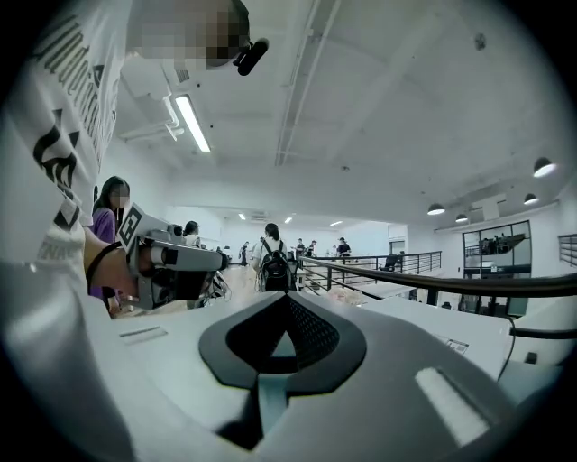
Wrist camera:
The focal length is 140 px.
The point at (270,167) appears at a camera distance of 3.3 m.
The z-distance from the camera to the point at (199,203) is 3.0 m.
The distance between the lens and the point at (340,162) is 3.3 m.
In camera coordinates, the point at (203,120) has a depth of 1.9 m.
